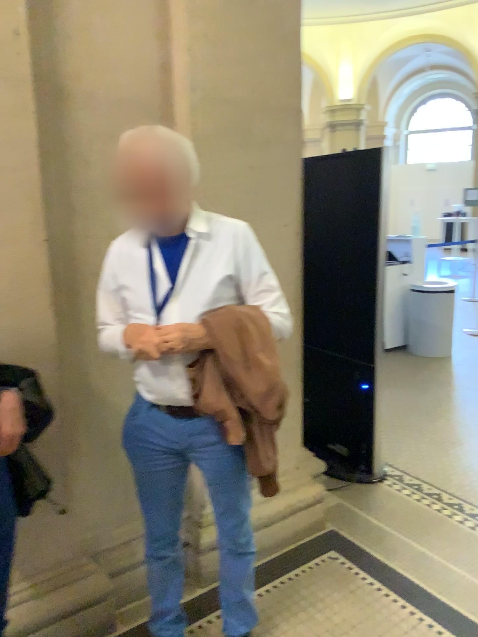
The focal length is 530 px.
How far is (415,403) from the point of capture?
13.6ft

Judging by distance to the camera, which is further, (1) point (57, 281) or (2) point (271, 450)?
(1) point (57, 281)

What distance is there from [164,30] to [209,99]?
0.29 meters

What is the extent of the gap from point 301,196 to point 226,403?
137cm

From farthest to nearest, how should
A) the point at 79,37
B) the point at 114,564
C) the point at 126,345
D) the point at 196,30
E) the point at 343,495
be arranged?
the point at 343,495
the point at 114,564
the point at 196,30
the point at 79,37
the point at 126,345

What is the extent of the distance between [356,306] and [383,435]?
1.13m

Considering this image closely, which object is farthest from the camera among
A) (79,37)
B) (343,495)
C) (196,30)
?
(343,495)

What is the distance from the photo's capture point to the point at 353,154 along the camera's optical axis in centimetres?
282

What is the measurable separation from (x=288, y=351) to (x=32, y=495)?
1.19 meters

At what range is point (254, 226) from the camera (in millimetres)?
2189

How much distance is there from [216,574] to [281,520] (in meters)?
0.41

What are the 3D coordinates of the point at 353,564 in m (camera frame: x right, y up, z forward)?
(0.50, -1.09, 2.31)

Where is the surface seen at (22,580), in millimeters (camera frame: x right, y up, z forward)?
(-743, -899, 1805)

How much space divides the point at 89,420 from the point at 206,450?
64 cm

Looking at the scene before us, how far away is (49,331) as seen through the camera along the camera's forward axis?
182cm

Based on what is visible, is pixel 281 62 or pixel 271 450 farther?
pixel 281 62

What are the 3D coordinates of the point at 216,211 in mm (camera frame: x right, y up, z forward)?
(-92, 412, 2070)

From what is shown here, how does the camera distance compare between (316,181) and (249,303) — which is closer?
(249,303)

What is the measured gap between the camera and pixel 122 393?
2086 millimetres

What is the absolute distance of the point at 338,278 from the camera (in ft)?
9.92

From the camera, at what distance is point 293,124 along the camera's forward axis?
2240 mm

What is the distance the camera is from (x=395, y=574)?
2232 millimetres

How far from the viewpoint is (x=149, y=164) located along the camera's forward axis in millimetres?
1396
